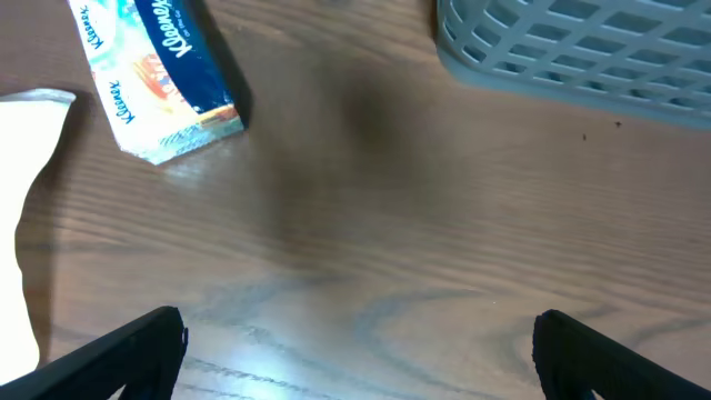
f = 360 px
Query: If the gripper's fingertips are the origin and the axes are the camera's (x right, y down, z forward), what are the Kleenex tissue pack's coordinates in inches?
Result: [-4.9, -4.5, 5.2]
Query: In inches, what are the coordinates of the white paper pouch in a camera-aligned frame (x right, y down, z forward) whose origin is the gripper's fingertip point?
Result: [-8.5, 0.3, 5.0]
